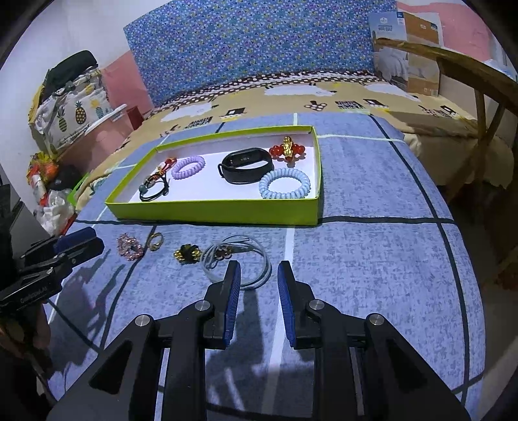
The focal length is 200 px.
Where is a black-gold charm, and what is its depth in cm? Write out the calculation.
Location: (187, 254)
Opposite edges: (186, 243), (188, 264)
Size in the image = √((188 - 186)² + (264 - 243)²) = 21 px
True size ≈ 1.9 cm
Distance = focal length · true size / size in the image = 200 · 1.9 / 21 = 18.1 cm
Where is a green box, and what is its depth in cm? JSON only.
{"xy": [213, 212], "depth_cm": 18.4}
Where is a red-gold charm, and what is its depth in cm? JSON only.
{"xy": [287, 149], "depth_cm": 22.4}
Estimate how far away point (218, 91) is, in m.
1.04
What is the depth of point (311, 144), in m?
0.26
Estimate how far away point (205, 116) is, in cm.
71.5
